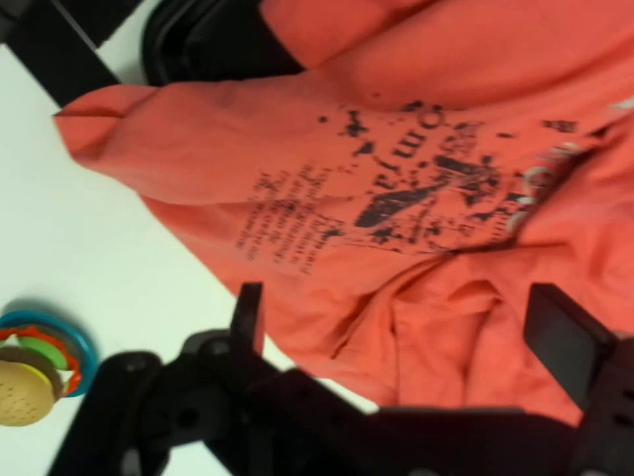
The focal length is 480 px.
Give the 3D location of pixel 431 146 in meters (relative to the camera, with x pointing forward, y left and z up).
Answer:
(0.258, -0.060, 0.048)

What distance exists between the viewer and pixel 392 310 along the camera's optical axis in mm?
335

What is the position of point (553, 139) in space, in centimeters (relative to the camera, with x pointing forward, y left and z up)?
(26.0, -12.4, 5.2)

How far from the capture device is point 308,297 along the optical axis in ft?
1.088

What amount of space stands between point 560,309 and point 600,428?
0.063 m

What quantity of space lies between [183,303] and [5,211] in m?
0.157

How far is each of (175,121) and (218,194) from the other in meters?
0.046

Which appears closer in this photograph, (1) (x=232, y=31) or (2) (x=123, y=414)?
(2) (x=123, y=414)

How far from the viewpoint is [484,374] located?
0.329m

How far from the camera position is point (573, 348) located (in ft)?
0.442

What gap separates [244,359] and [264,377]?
0.045 ft

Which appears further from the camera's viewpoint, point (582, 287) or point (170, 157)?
point (582, 287)

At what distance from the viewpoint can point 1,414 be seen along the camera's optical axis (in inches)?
14.43

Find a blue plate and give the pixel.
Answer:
[85, 354]

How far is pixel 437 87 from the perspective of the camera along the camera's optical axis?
0.255 meters

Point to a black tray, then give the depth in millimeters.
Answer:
[223, 49], 293 millimeters

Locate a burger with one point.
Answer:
(15,393)

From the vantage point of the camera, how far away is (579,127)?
258 millimetres

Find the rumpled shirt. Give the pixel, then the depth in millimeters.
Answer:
(434, 270), 315 millimeters

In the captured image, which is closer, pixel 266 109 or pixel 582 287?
pixel 266 109

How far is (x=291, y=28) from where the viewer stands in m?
0.282
